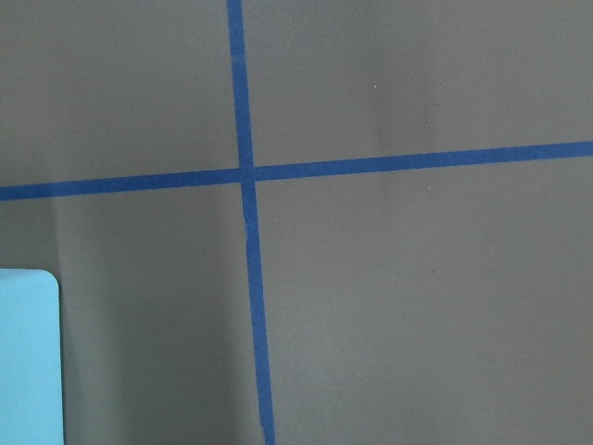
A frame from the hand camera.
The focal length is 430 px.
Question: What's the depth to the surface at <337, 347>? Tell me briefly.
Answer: That's 31.4 cm.

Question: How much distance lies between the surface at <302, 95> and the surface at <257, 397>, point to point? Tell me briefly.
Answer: Roughly 22.2 cm.

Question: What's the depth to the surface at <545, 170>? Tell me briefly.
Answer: Looks like 30.4 cm.

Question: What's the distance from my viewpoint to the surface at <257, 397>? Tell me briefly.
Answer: Roughly 31.6 cm from the viewpoint.

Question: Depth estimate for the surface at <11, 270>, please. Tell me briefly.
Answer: Somewhere near 29.7 cm.

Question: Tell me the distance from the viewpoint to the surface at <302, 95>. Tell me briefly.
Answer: Around 30.1 cm.

